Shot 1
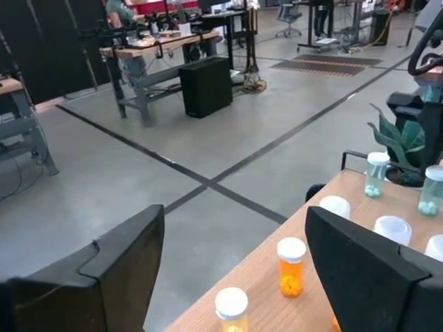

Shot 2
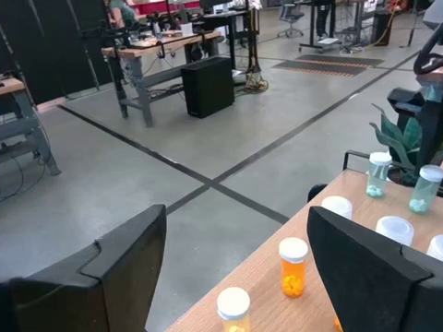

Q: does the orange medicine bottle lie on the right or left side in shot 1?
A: right
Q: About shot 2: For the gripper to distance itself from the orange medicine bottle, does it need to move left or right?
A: left
